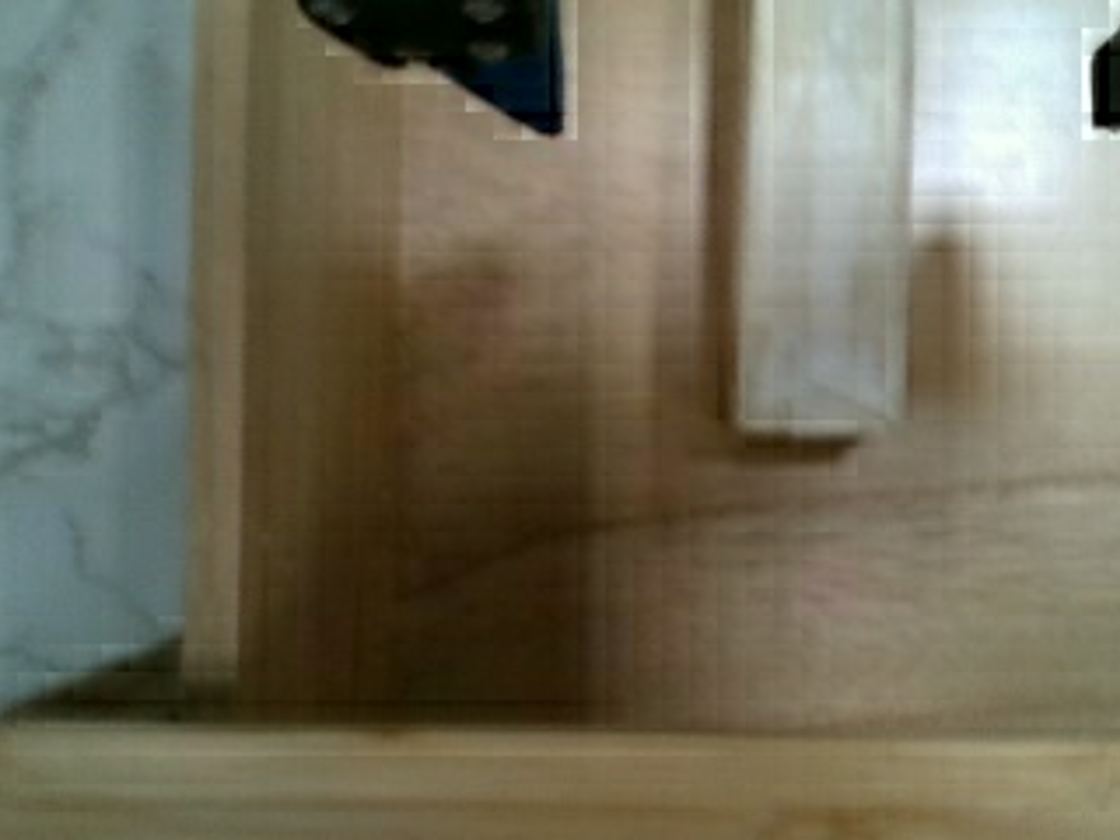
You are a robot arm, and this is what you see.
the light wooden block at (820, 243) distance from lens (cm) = 20
